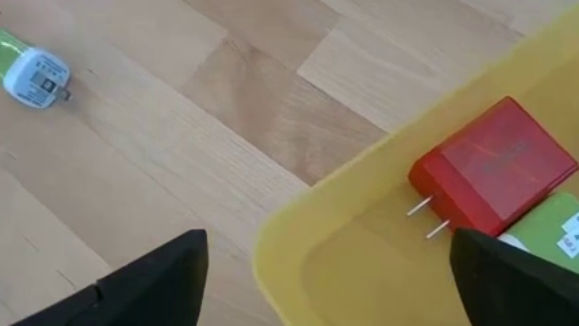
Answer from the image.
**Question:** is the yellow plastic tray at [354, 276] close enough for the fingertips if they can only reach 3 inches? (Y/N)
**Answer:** N.

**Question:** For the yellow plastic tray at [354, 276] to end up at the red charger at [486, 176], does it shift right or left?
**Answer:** Right.

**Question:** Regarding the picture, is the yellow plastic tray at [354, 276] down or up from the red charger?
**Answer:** Down.

